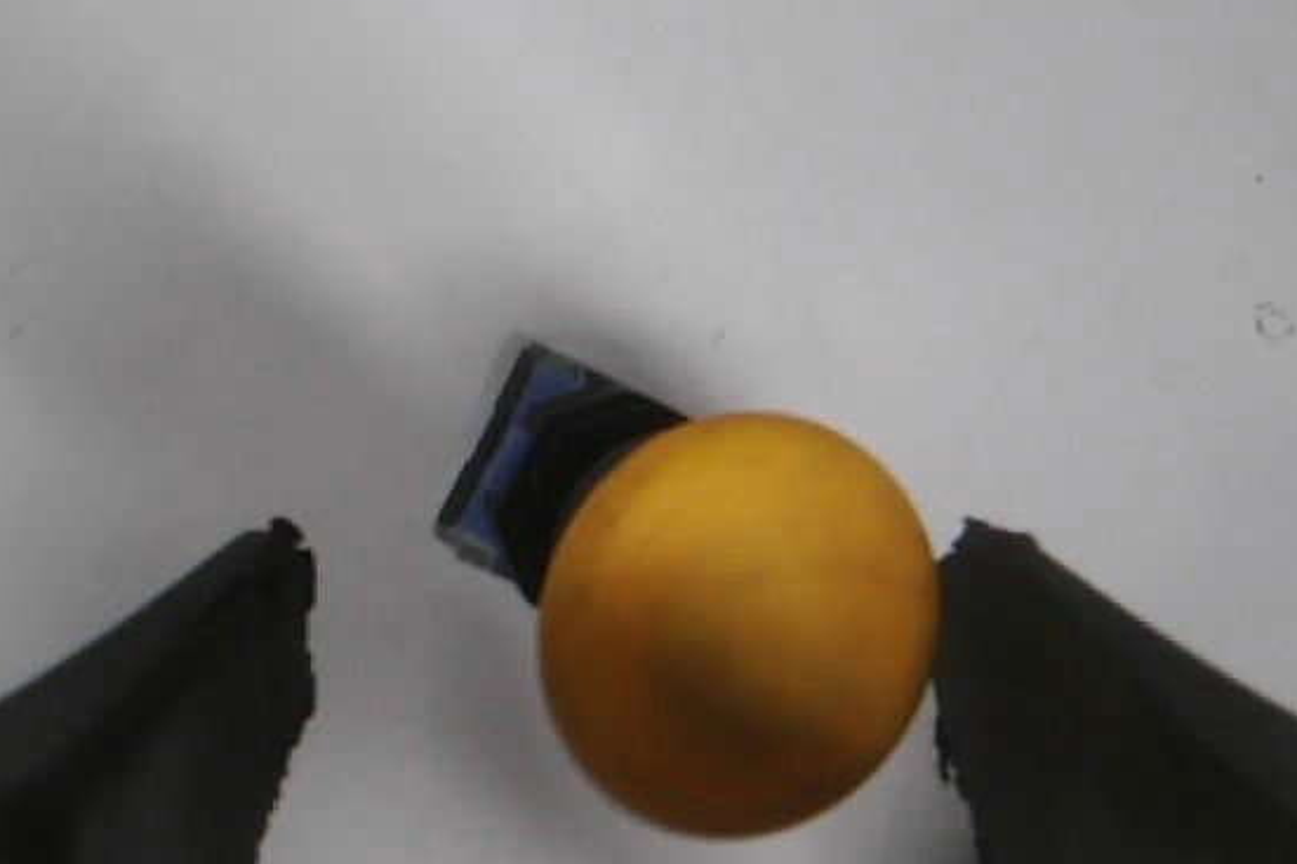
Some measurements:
Q1. With the gripper opened to 2 centimeters, will the yellow button fit between the fingers? Answer yes or no.
A1. no

Q2. I'd like the distance from the camera to the yellow button. Answer in centimeters.
A2. 10.3 centimeters

